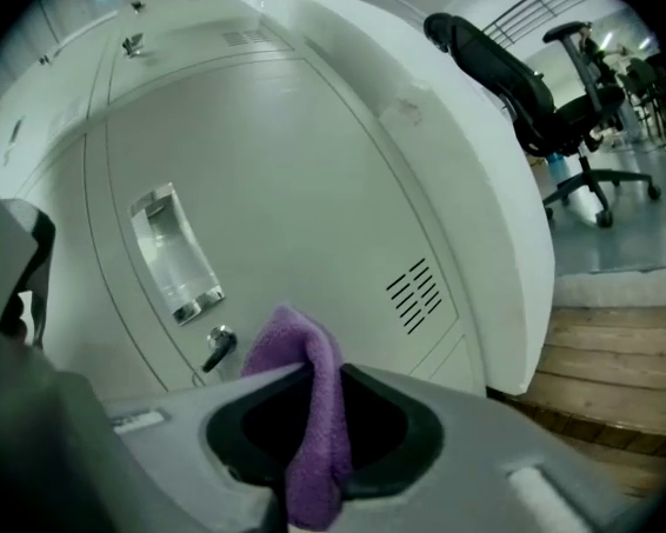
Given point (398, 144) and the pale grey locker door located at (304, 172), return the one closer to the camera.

The pale grey locker door located at (304, 172)

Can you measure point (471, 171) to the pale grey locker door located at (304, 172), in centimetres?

16.8 centimetres

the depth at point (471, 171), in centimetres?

14.4 centimetres

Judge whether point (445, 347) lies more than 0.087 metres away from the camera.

Yes

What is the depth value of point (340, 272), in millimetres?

152 millimetres

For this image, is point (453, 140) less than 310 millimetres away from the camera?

Yes

